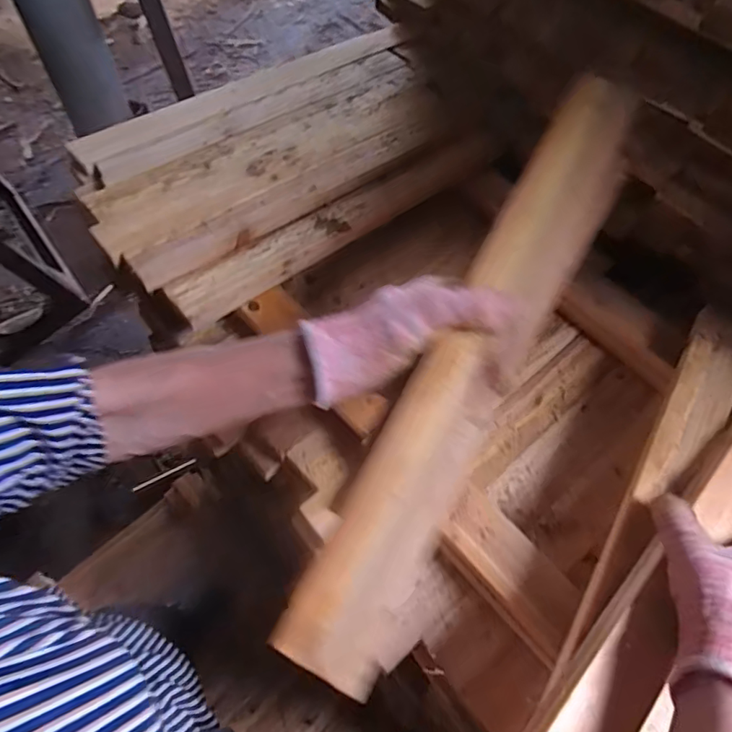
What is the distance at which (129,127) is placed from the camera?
2.142 feet

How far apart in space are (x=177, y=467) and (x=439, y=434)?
5.427ft

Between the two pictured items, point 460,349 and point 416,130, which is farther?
point 416,130

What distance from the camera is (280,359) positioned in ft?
1.152

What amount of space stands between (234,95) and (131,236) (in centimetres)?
28.8

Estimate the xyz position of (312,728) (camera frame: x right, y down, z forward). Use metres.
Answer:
(-0.116, 0.794, 1.127)

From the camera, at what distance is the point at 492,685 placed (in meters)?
0.413

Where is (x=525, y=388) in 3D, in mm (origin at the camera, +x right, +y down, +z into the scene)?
(177, 24, 564)

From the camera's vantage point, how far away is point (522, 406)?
21.72 inches

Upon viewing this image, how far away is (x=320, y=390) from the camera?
350 mm

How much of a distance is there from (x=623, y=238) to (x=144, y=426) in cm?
57.9

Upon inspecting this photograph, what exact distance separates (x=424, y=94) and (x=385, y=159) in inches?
6.25

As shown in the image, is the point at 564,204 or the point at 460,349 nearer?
the point at 460,349

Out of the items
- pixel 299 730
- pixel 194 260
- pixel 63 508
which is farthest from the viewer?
pixel 63 508

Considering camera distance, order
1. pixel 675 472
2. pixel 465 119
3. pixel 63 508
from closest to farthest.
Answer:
1. pixel 675 472
2. pixel 465 119
3. pixel 63 508

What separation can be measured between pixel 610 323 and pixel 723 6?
30.3cm

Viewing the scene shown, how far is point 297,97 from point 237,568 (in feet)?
3.665

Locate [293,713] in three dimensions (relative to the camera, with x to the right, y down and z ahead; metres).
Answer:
(-0.161, 0.770, 1.139)

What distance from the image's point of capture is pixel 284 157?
2.077 feet

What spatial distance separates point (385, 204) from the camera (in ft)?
2.079

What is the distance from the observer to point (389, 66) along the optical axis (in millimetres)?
764

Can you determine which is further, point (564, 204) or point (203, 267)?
point (203, 267)

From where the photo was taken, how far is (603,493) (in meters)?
0.500
